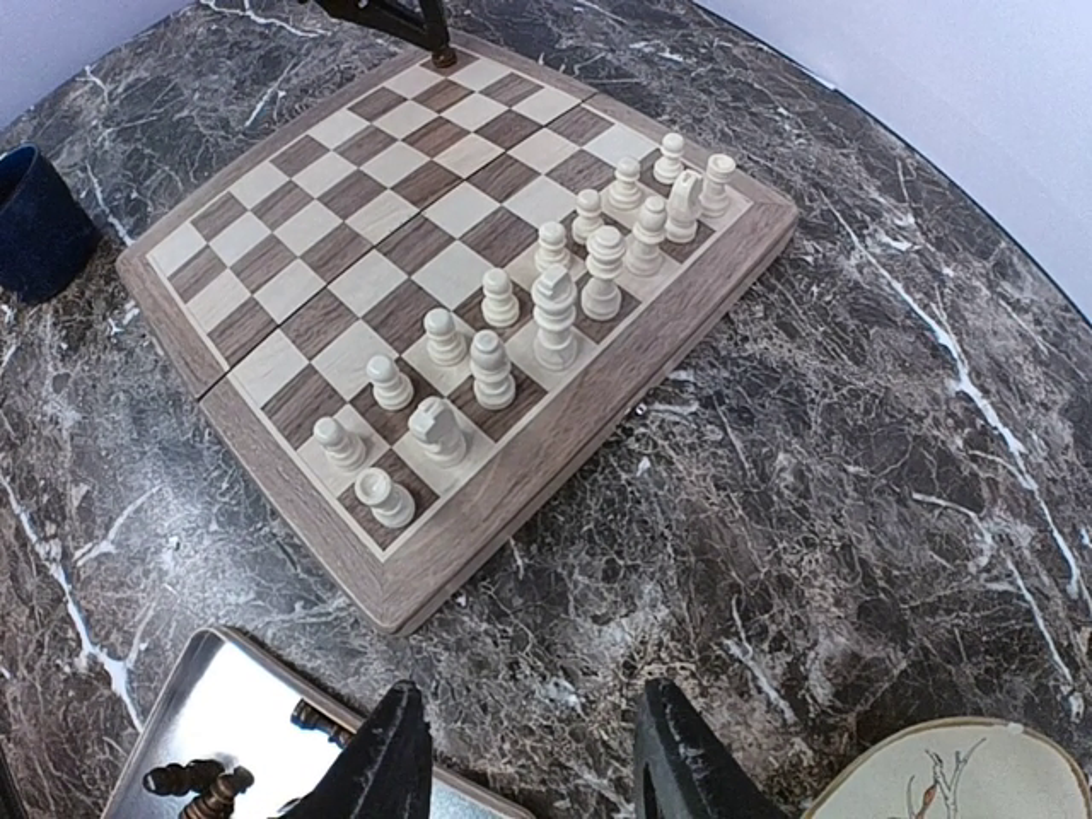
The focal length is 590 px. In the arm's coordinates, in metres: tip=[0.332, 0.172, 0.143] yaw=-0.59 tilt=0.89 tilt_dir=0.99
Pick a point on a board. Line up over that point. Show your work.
Board: at (304, 265)
Going straight down, the gripper lands at: (541, 688)
Gap right in the image ≈ -0.116 m
Gap up in the image ≈ 0.192 m
Image right, in the arm's axes = (cos(yaw), sin(yaw)) = (cos(-0.59), sin(-0.59)) = (0.831, -0.556)
Image up, in the arm's axes = (-sin(yaw), cos(yaw)) = (0.556, 0.831)
Move = gap right × image right + gap up × image up = -0.116 × (0.831, -0.556) + 0.192 × (0.556, 0.831) = (0.010, 0.224) m
Goal = tip + move = (0.332, 0.172) + (0.010, 0.224) = (0.342, 0.396) m
Length of the move = √(0.010² + 0.224²) = 0.224 m
Lined up to begin with (within 0.02 m)? 0.224 ≥ 0.02, so no
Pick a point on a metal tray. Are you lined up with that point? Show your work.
Metal tray: at (229, 698)
Going straight down, the gripper lands at: (541, 688)
Gap right in the image ≈ -0.136 m
Gap up in the image ≈ -0.016 m
Image right, in the arm's axes = (cos(yaw), sin(yaw)) = (cos(-0.59), sin(-0.59)) = (0.831, -0.556)
Image up, in the arm's axes = (-sin(yaw), cos(yaw)) = (0.556, 0.831)
Move = gap right × image right + gap up × image up = -0.136 × (0.831, -0.556) + (-0.016) × (0.556, 0.831) = (-0.122, 0.062) m
Goal = tip + move = (0.332, 0.172) + (-0.122, 0.062) = (0.210, 0.234) m
Length of the move = √((-0.122)² + 0.062²) = 0.137 m
Lined up (within 0.02 m)? 0.137 ≥ 0.02, so no
